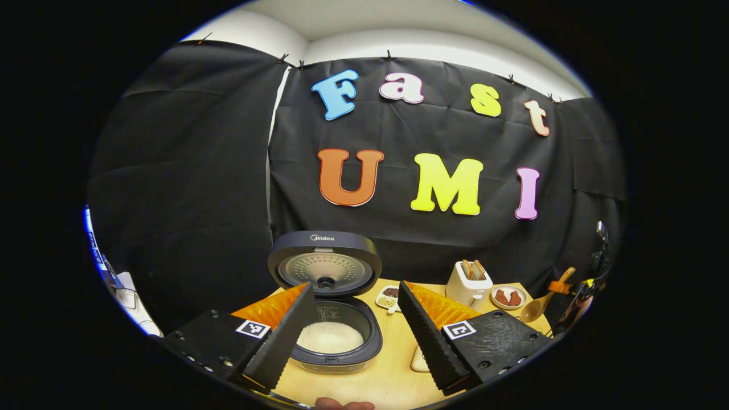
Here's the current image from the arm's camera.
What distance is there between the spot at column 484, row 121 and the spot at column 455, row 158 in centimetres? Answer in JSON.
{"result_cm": 29.7}
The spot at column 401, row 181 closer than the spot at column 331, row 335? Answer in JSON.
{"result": false}
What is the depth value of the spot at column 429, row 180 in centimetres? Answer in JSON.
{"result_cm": 77.0}
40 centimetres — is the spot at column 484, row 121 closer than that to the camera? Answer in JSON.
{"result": false}
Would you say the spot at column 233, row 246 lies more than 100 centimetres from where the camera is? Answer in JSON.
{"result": false}
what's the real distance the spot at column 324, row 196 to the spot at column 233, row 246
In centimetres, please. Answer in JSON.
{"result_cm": 55.0}
